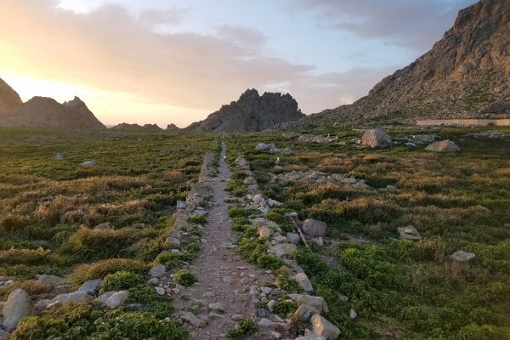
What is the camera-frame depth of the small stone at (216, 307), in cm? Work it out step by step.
Edge pixels: (208, 306), (223, 307)
Physical size parallel to the image plane ≈ 31.7 cm
Size in pixels = sqrt((223 - 208)^2 + (307 - 306)^2) = 15 px
Focal length ≈ 320 px
Depth = focal length * physical size / size in pixels = 320 * 31.7 / 15 = 676.3 cm
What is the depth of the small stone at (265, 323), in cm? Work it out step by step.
Edge pixels: (257, 321), (272, 323)
Physical size parallel to the image plane ≈ 27.9 cm
Size in pixels = sqrt((272 - 257)^2 + (323 - 321)^2) = 15 px
Depth = focal length * physical size / size in pixels = 320 * 27.9 / 15 = 595.2 cm
